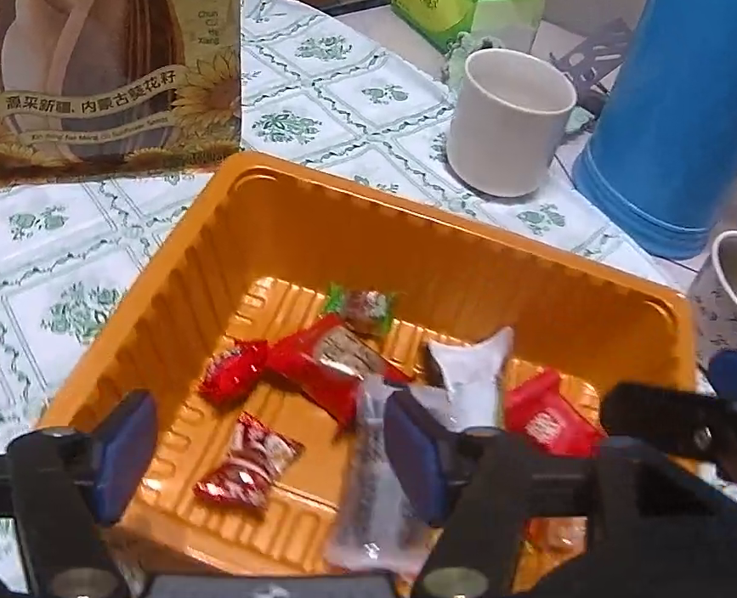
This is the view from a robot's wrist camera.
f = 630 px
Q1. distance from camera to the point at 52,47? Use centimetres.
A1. 30.8

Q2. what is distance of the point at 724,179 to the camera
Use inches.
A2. 16.3

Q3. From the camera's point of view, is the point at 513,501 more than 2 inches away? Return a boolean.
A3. True

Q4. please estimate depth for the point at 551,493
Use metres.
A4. 0.094

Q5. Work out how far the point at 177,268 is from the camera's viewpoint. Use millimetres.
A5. 283

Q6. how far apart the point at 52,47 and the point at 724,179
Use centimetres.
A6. 46.4

